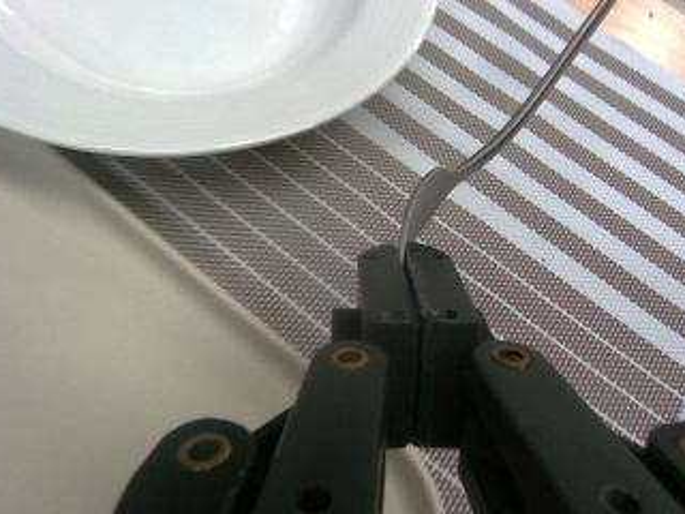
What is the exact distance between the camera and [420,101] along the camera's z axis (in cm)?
20.6

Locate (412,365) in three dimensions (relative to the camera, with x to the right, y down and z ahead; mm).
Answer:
(12, 19, 81)

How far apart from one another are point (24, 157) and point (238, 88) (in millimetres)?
80

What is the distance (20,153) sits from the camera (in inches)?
6.54

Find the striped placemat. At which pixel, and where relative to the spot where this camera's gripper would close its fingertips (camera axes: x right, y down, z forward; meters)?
[591,247], offset (0.091, -0.010, 0.077)

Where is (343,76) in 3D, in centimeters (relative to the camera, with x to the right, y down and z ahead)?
(0.1, -6.7, 17.1)

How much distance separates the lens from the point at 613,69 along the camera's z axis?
0.764 ft

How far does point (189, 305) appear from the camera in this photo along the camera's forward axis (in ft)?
0.503

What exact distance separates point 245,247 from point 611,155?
17.0cm

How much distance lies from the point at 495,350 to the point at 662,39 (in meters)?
0.270

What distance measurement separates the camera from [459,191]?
0.190 m

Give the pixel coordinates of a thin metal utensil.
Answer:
(508, 127)

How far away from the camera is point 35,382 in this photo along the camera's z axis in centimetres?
14.0

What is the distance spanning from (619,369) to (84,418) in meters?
0.182

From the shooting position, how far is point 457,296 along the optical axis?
8.8 centimetres

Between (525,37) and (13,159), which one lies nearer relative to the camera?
(13,159)

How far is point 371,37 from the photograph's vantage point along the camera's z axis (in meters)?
0.183

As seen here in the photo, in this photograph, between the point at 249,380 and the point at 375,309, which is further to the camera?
the point at 249,380

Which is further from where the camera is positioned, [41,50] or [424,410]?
[41,50]
